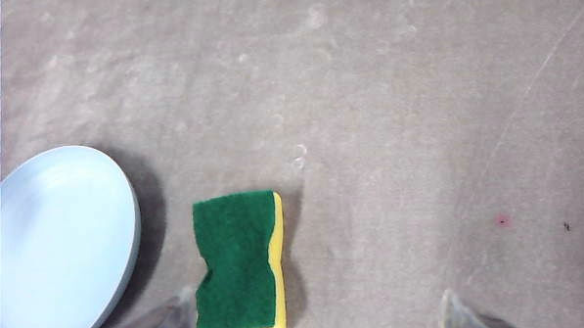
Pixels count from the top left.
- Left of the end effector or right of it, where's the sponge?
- Left.
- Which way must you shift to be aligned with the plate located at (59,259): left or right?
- Left.
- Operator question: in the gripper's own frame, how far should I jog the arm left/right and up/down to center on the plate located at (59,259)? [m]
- Left by 0.232 meters; down by 0.105 meters.
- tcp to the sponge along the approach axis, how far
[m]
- 0.158 meters.
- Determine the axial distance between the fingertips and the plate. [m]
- 0.240 meters.
